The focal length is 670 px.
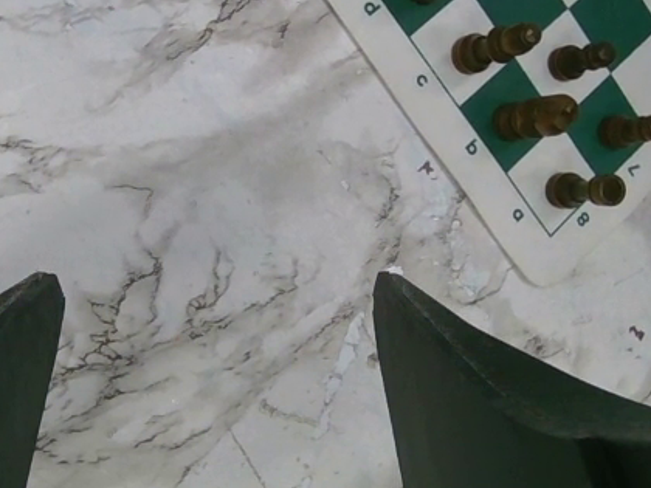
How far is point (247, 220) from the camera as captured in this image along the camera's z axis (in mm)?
265

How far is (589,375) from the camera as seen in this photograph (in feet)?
1.092

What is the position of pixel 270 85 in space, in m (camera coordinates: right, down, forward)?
(-0.022, -0.063, 0.265)

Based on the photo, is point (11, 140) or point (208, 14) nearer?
point (11, 140)

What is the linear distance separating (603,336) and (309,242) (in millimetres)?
155

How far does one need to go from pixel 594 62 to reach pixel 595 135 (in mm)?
41

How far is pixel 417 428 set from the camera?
0.383ft

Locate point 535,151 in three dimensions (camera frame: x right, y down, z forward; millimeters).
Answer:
(93, -42, 312)

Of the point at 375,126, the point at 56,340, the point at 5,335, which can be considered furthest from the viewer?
the point at 375,126

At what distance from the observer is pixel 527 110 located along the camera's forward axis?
284 millimetres

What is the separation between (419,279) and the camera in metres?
0.296

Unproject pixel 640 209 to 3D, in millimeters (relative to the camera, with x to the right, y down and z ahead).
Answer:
(149, -17, 337)

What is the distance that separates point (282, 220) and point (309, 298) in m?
0.034

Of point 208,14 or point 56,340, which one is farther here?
point 208,14

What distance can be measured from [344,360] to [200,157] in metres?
0.103

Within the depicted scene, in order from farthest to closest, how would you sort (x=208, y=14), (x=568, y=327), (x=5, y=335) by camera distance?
(x=568, y=327)
(x=208, y=14)
(x=5, y=335)

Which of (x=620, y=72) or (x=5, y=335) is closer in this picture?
(x=5, y=335)

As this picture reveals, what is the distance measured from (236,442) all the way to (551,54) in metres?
0.218

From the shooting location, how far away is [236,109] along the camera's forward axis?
26.0 centimetres

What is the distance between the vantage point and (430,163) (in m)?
0.294

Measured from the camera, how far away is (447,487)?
101 millimetres

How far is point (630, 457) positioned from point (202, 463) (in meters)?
0.233

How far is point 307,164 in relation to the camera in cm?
27.3
